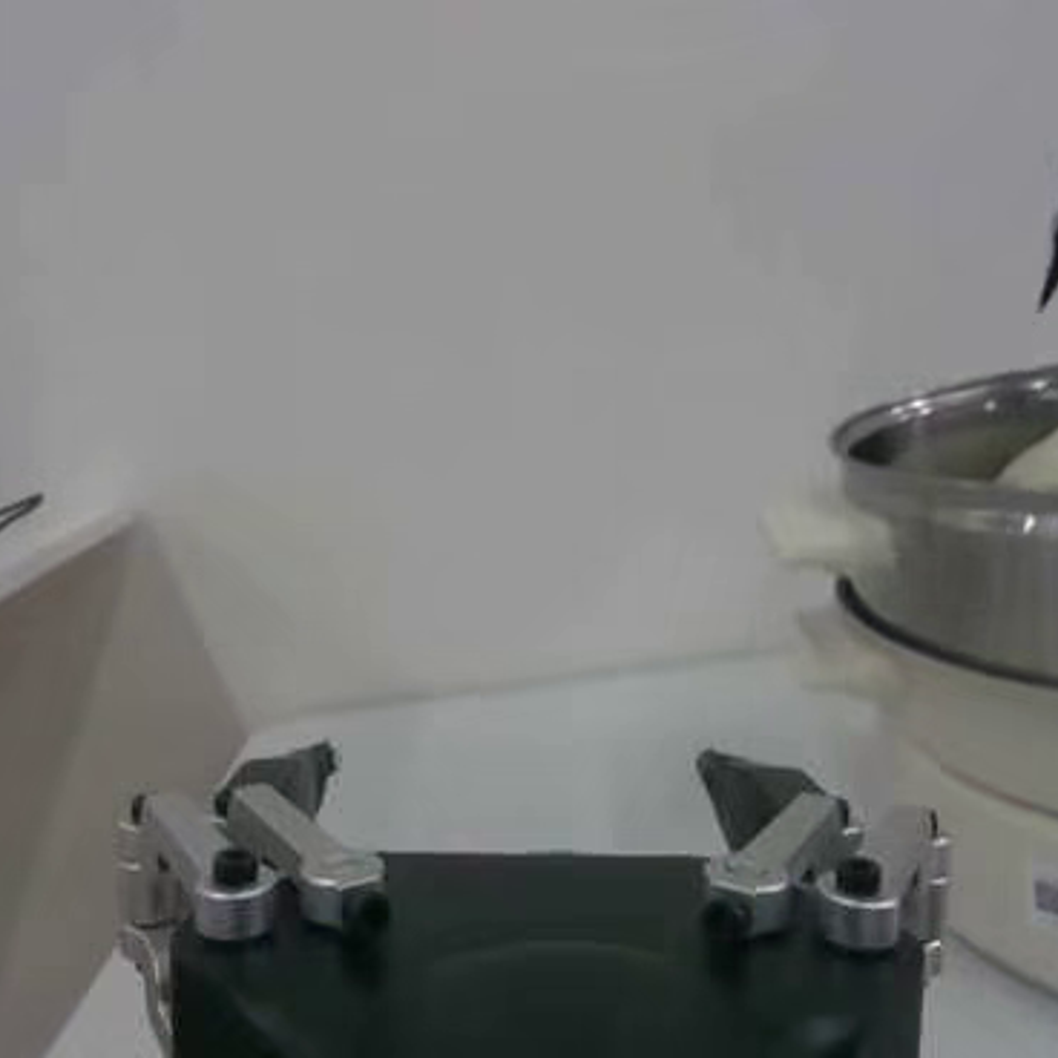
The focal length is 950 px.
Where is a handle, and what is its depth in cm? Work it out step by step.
Location: (829, 539)
Edges: (769, 534), (889, 534)
Size in the image = 889 - 769 = 120 px
Real size ≈ 5.0 cm
Depth = focal length * real size / size in the image = 950 * 5.0 / 120 = 39.6 cm
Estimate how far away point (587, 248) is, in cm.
69.6
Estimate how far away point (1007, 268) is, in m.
0.68
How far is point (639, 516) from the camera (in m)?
0.74
